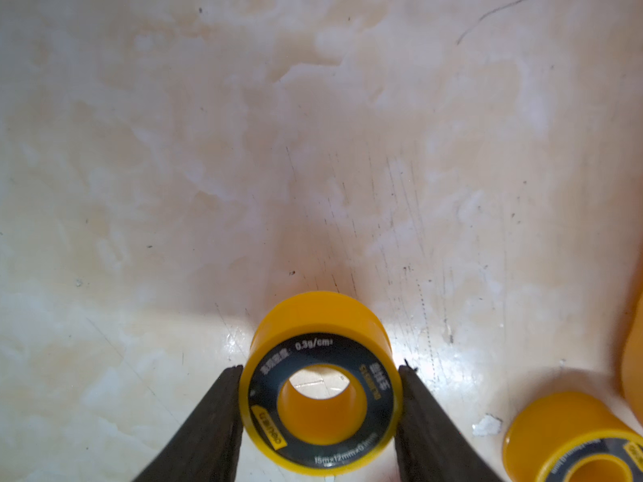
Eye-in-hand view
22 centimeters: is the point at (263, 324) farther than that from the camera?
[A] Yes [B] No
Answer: B
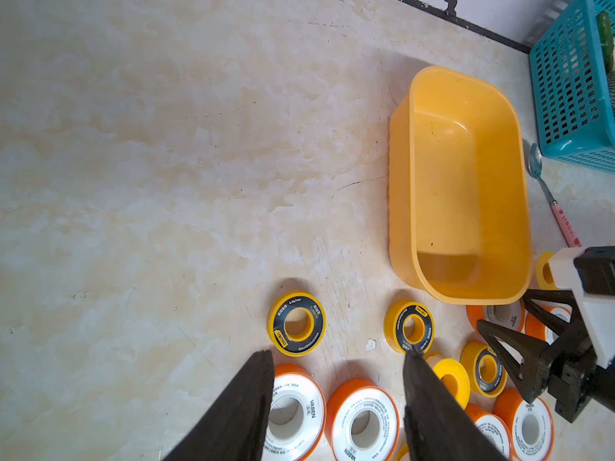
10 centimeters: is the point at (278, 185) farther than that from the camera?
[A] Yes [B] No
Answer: A
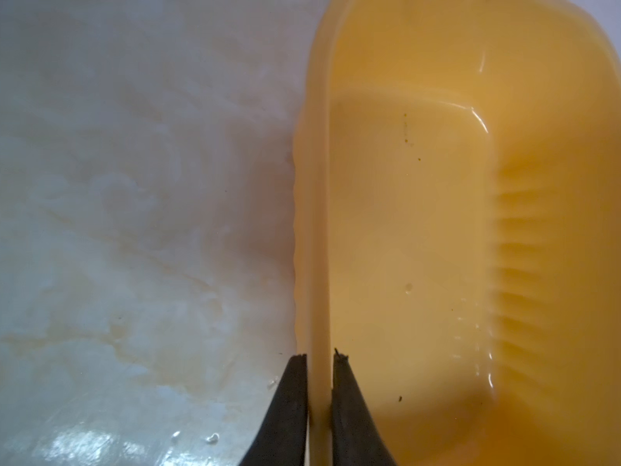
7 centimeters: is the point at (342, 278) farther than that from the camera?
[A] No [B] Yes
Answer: B
